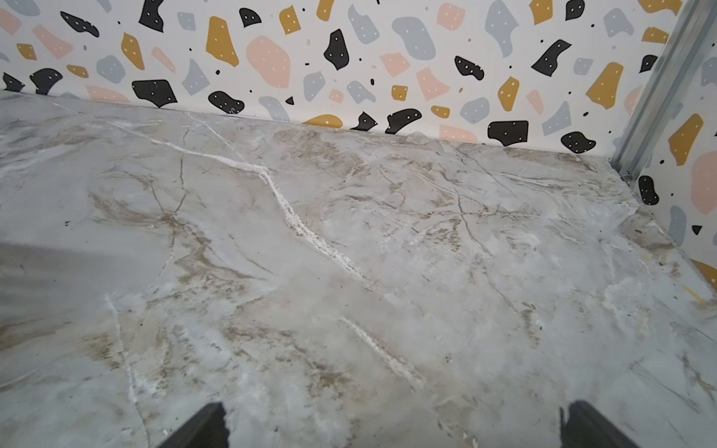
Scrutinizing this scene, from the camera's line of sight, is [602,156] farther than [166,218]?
Yes

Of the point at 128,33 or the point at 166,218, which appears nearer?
the point at 166,218

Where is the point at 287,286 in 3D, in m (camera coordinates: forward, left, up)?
(0.260, 0.050, -0.042)

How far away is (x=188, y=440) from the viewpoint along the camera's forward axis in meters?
0.082

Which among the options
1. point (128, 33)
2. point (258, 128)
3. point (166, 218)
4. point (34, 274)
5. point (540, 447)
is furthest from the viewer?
point (128, 33)

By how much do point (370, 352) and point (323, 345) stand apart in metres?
0.030

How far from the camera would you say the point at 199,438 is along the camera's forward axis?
0.283 ft

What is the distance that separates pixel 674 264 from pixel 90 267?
0.471 meters

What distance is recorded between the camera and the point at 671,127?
39.2cm

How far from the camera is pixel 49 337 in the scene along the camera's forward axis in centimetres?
23.0

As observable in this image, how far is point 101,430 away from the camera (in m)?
0.190

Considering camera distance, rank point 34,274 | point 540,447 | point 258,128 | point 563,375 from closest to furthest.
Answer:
point 540,447 → point 563,375 → point 34,274 → point 258,128

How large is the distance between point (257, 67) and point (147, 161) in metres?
0.183

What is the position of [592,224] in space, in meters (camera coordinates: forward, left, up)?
(0.320, -0.233, 0.000)

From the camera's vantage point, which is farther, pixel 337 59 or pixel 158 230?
pixel 337 59

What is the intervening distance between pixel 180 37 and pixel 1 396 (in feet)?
1.348

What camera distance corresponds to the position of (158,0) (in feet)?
1.478

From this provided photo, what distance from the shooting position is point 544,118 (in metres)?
0.450

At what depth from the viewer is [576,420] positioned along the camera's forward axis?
3.27 inches

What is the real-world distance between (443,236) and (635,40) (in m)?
0.345

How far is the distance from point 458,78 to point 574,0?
0.149 metres

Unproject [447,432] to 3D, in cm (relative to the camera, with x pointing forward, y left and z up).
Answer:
(18.3, -4.9, -10.5)

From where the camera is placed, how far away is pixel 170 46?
48.0 centimetres
